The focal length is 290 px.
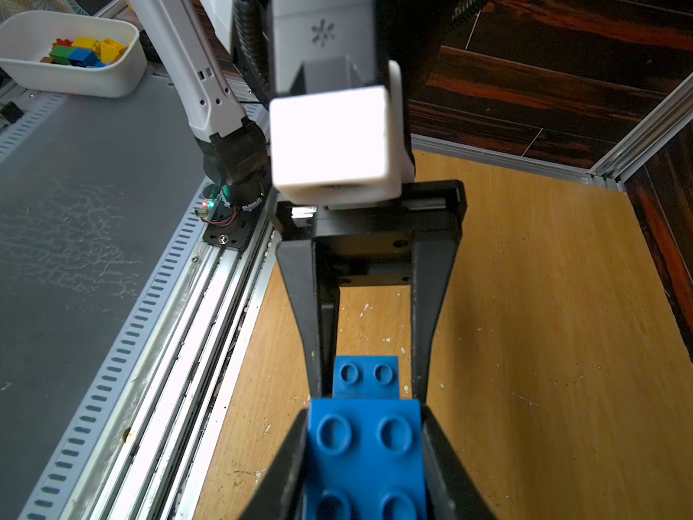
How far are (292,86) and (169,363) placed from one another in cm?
44.0

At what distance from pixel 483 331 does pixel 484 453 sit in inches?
6.06

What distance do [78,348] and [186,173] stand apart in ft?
1.007

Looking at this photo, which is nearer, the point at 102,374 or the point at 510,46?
the point at 102,374

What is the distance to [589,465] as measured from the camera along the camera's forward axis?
375 millimetres

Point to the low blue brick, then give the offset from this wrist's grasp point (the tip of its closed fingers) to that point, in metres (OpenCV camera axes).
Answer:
(365,375), offset (0.003, -0.013, 0.004)

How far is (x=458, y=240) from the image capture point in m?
0.132

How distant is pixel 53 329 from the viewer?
410mm

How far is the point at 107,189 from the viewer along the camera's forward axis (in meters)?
0.521

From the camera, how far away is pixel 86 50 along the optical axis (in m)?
0.646

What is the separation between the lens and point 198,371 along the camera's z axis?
40.2 cm

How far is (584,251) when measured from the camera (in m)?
0.530

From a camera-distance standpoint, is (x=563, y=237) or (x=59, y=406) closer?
(x=59, y=406)

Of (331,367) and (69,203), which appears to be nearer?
(331,367)

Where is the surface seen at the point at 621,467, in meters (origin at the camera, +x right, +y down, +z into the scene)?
(0.365, 0.257, 0.376)

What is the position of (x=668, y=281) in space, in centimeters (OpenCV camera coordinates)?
(58.5, 3.7, 51.0)

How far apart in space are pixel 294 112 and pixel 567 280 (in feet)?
1.948

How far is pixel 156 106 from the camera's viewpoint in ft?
2.051
